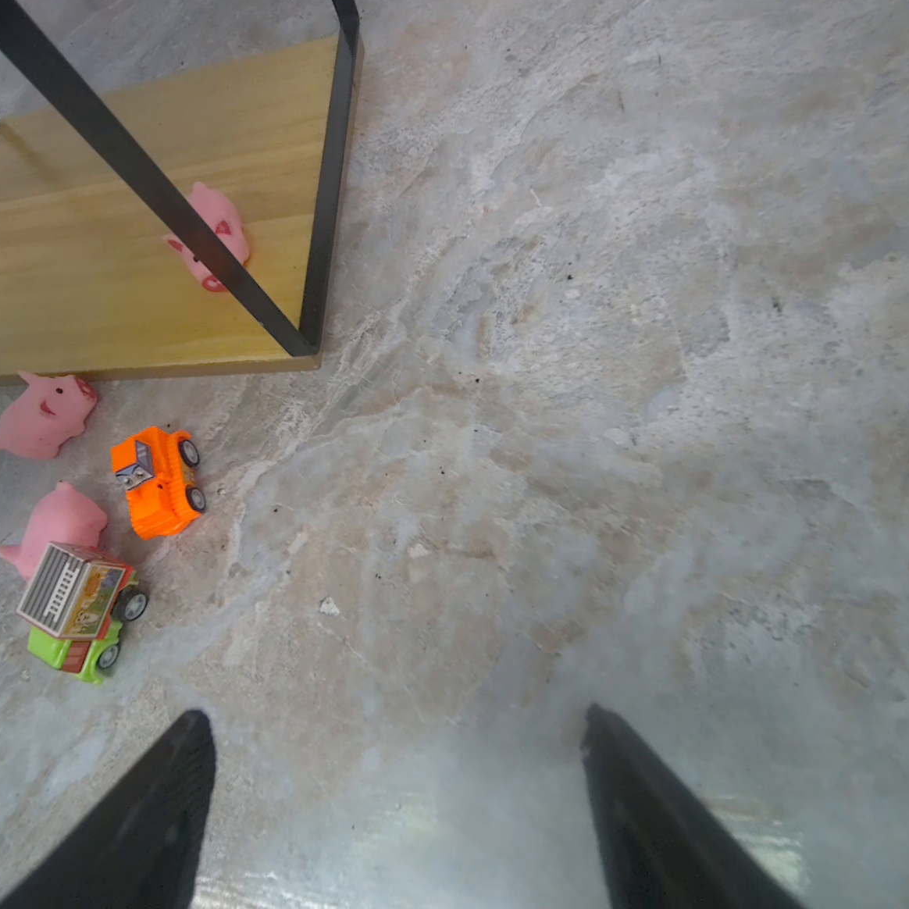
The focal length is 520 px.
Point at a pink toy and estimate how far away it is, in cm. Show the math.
Position in the image: (44, 415)
Opposite edges: (27, 458), (62, 376)
Size in pixels = √((62 - 27)² + (458 - 376)²) = 89 px
Physical size ≈ 4.3 cm
Depth = focal length · physical size / size in pixels = 520 · 4.3 / 89 = 25.1 cm
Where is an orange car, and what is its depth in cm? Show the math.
Position in the image: (154, 461)
Opposite edges: (144, 429), (180, 531)
Size in pixels = √((180 - 144)² + (531 - 429)²) = 108 px
Physical size ≈ 4.7 cm
Depth = focal length · physical size / size in pixels = 520 · 4.7 / 108 = 22.6 cm
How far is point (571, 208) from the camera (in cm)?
24.0
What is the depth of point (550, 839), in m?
0.170
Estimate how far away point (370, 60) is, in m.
0.308
